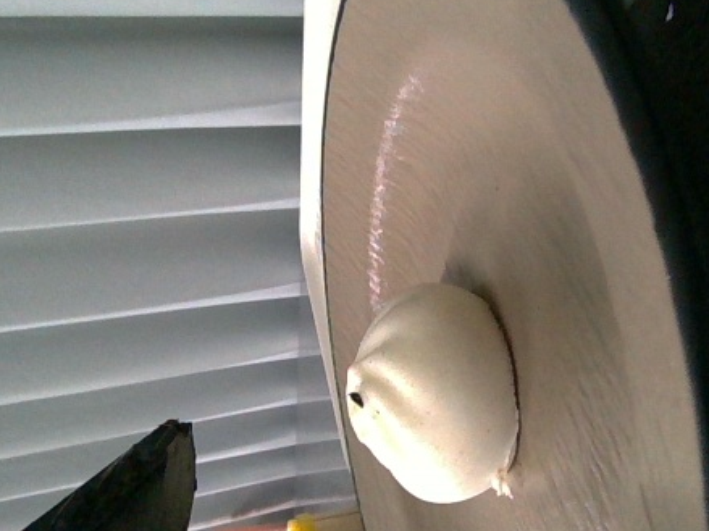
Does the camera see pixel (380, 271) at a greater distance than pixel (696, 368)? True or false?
true
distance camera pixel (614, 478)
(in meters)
approximately 0.111 m
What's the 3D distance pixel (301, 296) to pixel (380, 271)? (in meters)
approximately 0.613 m
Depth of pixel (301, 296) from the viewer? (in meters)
approximately 0.839 m
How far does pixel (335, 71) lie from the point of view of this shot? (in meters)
approximately 0.195 m
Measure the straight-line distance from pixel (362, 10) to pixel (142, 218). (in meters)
approximately 0.551 m
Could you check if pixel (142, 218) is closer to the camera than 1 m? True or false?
true
